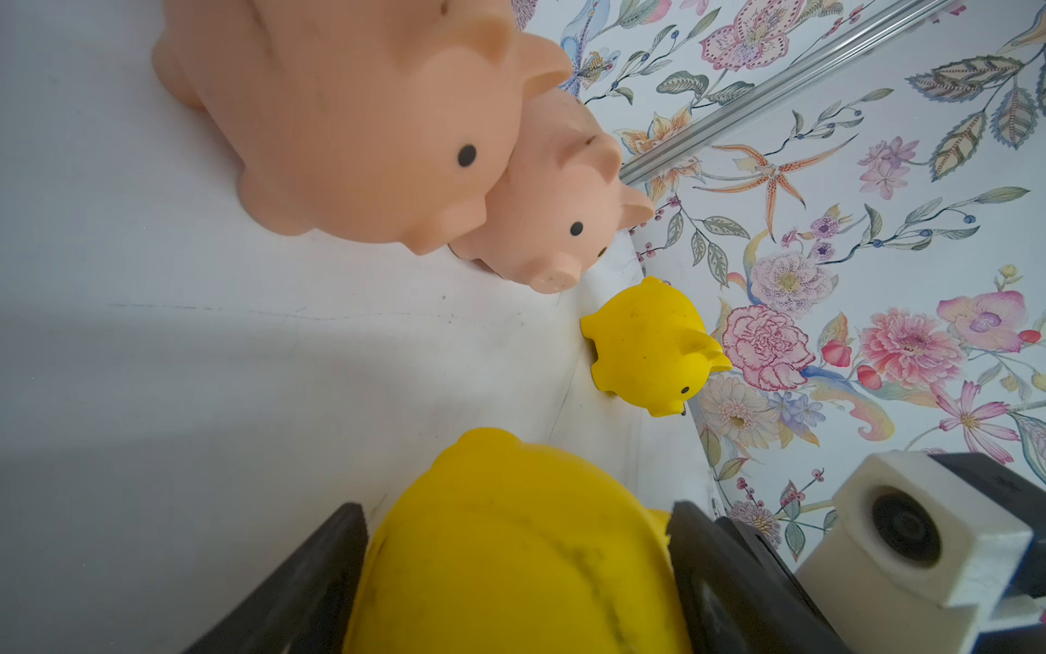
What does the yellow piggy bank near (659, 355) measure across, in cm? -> About 10.7 centimetres.
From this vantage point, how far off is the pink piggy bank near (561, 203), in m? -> About 0.187 metres.
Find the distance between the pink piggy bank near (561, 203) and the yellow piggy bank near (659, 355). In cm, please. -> About 17.5 centimetres.
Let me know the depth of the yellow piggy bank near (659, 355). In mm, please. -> About 307 millimetres.
